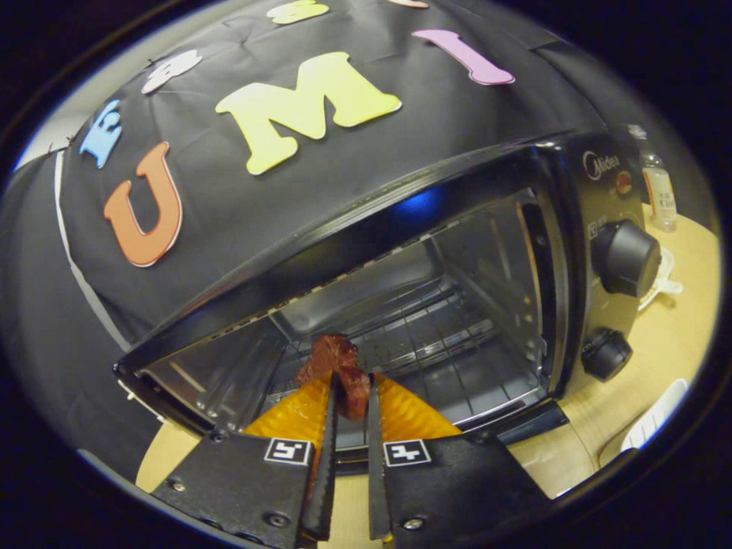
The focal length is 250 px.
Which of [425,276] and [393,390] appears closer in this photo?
[393,390]

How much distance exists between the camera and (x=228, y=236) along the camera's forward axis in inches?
17.42

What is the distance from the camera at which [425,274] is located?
30.8 cm

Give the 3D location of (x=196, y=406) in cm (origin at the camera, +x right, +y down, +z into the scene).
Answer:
(-13.0, 11.5, 13.2)

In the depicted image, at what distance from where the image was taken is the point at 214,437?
5.8cm

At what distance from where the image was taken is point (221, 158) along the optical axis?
399mm

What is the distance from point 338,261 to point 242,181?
0.466 meters

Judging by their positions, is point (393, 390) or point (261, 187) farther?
point (261, 187)

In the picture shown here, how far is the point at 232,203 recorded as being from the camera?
42.6cm

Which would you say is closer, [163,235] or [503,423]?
[503,423]

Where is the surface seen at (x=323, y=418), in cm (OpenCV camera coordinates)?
(-1.8, 7.0, 8.8)

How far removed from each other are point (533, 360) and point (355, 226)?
0.504 ft

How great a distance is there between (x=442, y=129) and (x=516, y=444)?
54.0cm

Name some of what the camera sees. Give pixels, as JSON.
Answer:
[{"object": "reddish food", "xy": [336, 358]}, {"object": "wire rack", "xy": [420, 335]}, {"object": "small bottle", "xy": [658, 191]}, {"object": "toaster oven", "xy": [573, 252]}, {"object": "pale wooden worktop", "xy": [672, 358]}]

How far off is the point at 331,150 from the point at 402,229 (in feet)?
1.405

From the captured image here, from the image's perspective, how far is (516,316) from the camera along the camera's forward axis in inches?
5.58

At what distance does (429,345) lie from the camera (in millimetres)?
228

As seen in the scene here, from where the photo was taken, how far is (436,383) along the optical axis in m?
0.184
